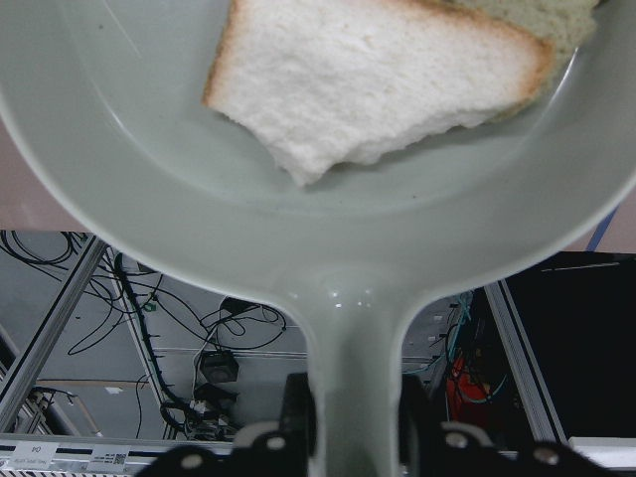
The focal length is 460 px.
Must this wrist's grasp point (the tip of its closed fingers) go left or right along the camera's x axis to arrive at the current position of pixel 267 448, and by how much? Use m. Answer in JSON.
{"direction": "left", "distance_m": 0.024}

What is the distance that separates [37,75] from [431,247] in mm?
139

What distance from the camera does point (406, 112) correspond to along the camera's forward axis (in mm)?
167

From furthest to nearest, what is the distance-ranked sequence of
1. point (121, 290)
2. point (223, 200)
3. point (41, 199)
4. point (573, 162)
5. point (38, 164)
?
point (121, 290), point (41, 199), point (223, 200), point (573, 162), point (38, 164)

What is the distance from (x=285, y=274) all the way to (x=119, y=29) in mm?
111

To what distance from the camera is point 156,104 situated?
17.7 centimetres

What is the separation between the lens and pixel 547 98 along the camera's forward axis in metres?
0.175

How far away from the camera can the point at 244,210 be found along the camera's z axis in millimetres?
179

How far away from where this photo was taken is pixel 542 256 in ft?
0.449

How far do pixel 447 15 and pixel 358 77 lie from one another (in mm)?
39

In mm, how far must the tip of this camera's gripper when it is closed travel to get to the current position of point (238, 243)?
69

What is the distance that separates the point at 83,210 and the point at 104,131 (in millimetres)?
45

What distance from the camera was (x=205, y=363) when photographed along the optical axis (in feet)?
5.589

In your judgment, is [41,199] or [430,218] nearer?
[430,218]

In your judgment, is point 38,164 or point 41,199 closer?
point 38,164

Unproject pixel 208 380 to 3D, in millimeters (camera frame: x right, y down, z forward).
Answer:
(-423, 535, 1747)

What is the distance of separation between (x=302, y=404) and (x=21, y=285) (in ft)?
6.279

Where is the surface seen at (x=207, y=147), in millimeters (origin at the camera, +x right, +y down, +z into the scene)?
(-44, -36, 182)

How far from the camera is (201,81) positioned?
17.7cm

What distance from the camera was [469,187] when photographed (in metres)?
0.182

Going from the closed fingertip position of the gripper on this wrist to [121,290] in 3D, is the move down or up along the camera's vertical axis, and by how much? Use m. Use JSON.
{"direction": "down", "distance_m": 0.113}

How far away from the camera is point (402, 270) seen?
0.153m

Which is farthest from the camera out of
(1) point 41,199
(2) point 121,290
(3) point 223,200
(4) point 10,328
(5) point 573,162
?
(4) point 10,328

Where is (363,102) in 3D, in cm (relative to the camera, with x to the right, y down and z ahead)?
(1.6, -4.9, 16.7)

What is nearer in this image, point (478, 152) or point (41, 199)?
point (478, 152)

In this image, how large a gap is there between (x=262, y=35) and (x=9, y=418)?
3.532ft

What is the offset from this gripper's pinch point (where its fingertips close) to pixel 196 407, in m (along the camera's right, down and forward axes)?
(-0.524, 0.644, 1.752)
